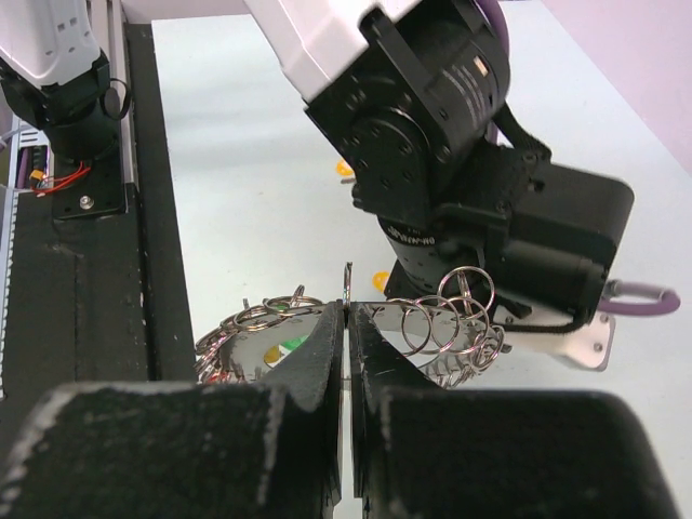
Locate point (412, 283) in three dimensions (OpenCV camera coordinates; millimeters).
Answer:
(41, 14, 282)

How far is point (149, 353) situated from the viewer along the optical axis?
39.9 centimetres

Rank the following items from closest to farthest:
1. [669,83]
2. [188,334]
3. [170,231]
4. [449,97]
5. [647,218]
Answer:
1. [449,97]
2. [188,334]
3. [170,231]
4. [647,218]
5. [669,83]

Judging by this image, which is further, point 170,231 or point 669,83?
point 669,83

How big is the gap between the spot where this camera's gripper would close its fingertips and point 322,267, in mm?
314

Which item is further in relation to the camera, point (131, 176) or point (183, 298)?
point (131, 176)

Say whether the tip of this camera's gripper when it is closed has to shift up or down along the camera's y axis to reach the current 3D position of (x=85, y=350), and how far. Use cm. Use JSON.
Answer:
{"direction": "down", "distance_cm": 6.5}

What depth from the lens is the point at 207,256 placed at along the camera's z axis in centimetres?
45.8

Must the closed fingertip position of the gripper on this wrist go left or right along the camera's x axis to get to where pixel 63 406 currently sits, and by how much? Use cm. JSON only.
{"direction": "left", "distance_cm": 2.2}

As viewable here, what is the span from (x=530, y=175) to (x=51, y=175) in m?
0.511

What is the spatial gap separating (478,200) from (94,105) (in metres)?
0.437

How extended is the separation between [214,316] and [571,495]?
0.426 m

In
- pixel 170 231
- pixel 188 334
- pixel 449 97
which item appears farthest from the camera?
pixel 170 231

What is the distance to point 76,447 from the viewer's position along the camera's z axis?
1.24 inches

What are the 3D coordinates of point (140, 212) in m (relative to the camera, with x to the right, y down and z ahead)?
(-0.239, -0.056, 0.476)

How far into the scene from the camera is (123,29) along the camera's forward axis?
63.5 cm

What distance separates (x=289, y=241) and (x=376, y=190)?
0.291 meters

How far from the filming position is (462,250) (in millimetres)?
215

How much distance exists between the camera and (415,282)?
26.9 centimetres

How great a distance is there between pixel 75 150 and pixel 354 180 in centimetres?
31.6

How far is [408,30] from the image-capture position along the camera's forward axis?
0.551 feet

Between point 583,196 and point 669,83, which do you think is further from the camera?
point 669,83

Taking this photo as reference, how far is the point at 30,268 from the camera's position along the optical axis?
1.379 feet

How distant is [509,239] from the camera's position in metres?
0.194

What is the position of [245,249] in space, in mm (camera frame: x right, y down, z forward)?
(-115, -14, 466)

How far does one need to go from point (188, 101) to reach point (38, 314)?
328 mm

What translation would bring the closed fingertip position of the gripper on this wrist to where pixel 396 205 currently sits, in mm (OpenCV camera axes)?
(22, -43, 47)
